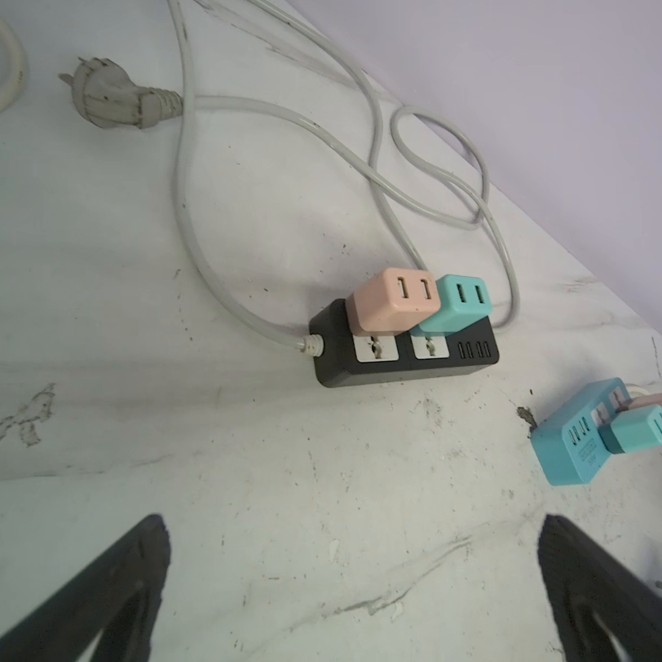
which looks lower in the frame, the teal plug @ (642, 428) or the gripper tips The gripper tips are lower in the frame.
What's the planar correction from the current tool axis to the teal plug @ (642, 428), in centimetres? The in-plane displacement from the gripper axis to the teal plug @ (642, 428) amounts to 25.2 cm right and 13.5 cm down.
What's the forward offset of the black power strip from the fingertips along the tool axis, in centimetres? 20.0 cm in the pointing direction.
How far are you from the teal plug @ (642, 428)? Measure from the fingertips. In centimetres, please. The fingertips are 34.3 cm from the teal plug @ (642, 428).
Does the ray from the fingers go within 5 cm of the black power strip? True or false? false
